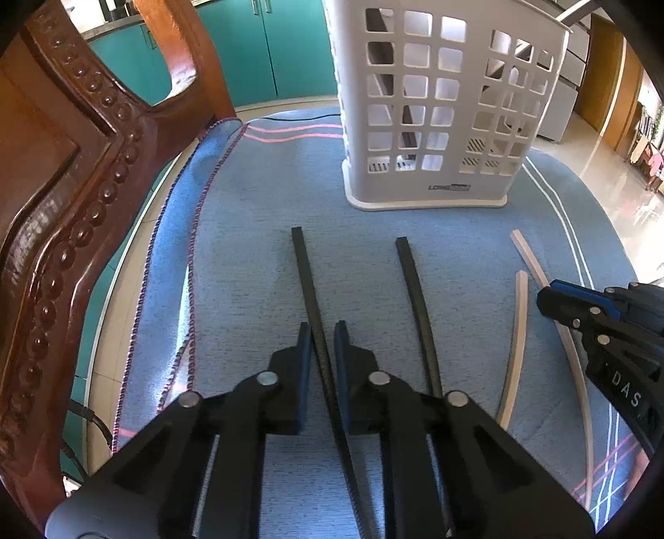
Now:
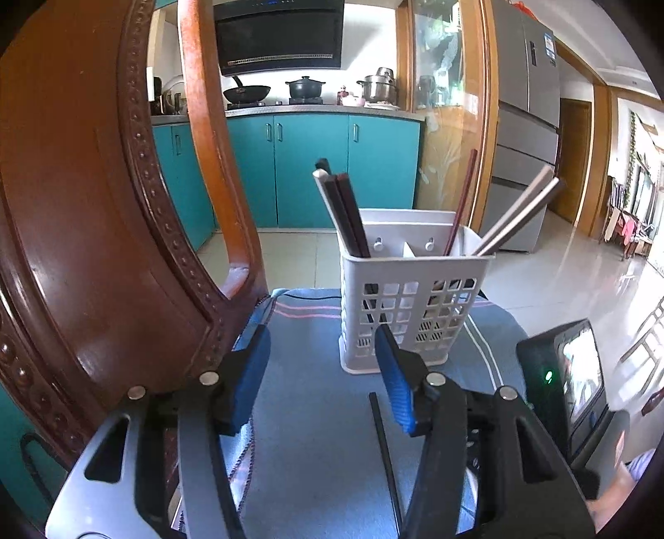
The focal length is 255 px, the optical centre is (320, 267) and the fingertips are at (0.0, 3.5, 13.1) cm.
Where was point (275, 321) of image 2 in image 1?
[244, 146]
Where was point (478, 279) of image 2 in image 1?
[555, 58]
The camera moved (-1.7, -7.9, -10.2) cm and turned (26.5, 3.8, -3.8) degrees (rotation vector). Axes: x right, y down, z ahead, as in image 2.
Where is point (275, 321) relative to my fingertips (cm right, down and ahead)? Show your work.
Same point in image 1: (244, 146)
Lens distortion: too large to triangulate
Estimated depth ≈ 31.5 cm
Right of the camera ≈ -5.8 cm
Down from the camera ≈ 6.9 cm
Offset = (right, down, depth) - fingertips = (-5.8, 6.9, 31.5) - (0.0, 3.5, 13.1) = (-5.8, 3.4, 18.4) cm
Is that point where the fingertips would close? no
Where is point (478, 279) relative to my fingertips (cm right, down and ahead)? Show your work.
Same point in image 1: (555, 58)
Lens distortion: too large to triangulate
Estimated depth ≈ 21.0 cm
Right of the camera ≈ 15.0 cm
Down from the camera ≈ 1.1 cm
Offset = (right, down, depth) - fingertips = (15.0, 1.1, 21.0) - (0.0, 3.5, 13.1) = (15.0, -2.4, 7.9) cm
Is that point where the fingertips would close? no
